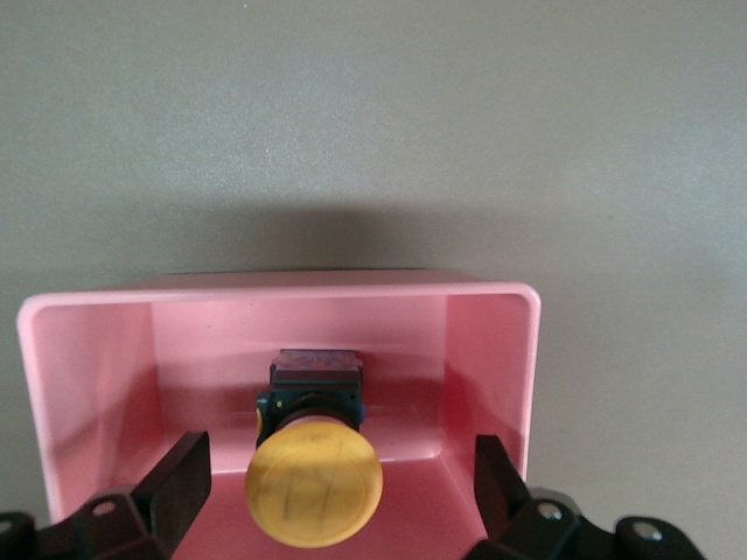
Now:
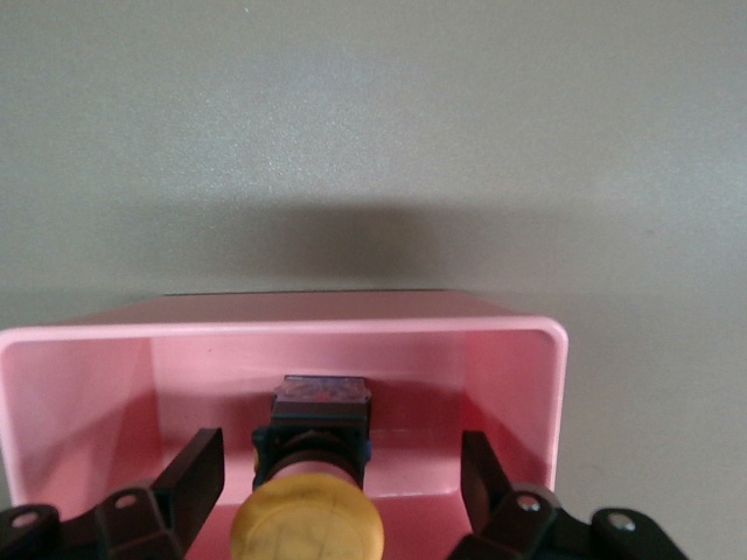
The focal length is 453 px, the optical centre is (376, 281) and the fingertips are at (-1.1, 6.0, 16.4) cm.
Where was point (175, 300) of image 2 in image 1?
[176, 276]
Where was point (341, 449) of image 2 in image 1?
[338, 408]
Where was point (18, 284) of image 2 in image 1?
[19, 263]
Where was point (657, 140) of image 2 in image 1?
[616, 134]
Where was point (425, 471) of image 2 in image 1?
[413, 438]
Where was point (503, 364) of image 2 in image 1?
[483, 331]
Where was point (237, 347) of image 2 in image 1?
[235, 321]
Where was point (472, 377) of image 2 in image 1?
[453, 346]
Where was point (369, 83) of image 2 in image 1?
[359, 77]
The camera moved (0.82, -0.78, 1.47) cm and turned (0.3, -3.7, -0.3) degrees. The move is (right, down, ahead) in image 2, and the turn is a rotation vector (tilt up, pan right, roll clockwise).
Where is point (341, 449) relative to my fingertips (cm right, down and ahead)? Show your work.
Same point in image 1: (338, 408)
Lens distortion: small
Without the rotation = (338, 408) rotated by (-0.3, 3.7, 0.3) degrees = (367, 410)
Parallax in y = 410 - 449 = -39 px
Pixels from centre = 410 - 281 = 129 px
Depth = (focal length × move down - pixels from centre × move ahead) / parallax = (453 × (-0.78) - 129 × 1.47) / (-39) = (-353.34 - 189.63) / (-39) = -542.97 / (-39) = 13.9 cm
Right of the camera = (x - centre x) × depth / focal length = (341 - 376) × 13.9 / 453 = -1.1 cm
Down from the camera = (y - centre y) × depth / focal length = (449 - 281) × 13.9 / 453 = 5.2 cm
Offset = (right, down, depth) - fingertips = (-1.1, 5.2, 13.9) - (-1.1, 6.0, 16.4) = (0.0, -0.8, -2.5) cm
Between the fingers? maybe
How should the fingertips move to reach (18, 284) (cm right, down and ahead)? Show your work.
Same point in image 1: (19, 263)
Lens distortion: small
Without the rotation = (19, 263) rotated by (-0.3, 3.7, 0.3) degrees = (64, 264)
Parallax in x = 64 - 18 = 46 px
Pixels from centre = 64 - 376 = -312 px
Depth = (focal length × move right - pixels from centre × move ahead) / parallax = (453 × 0.82 - (-312) × 1.47) / 46 = (371.46 - (-458.64)) / 46 = 830.1 / 46 = 18.0 cm
Right of the camera ≈ -14.4 cm
Down from the camera ≈ 0.1 cm
Offset = (right, down, depth) - fingertips = (-14.4, 0.1, 18.0) - (-1.1, 6.0, 16.4) = (-13.3, -5.9, 1.6) cm
Between the fingers? no
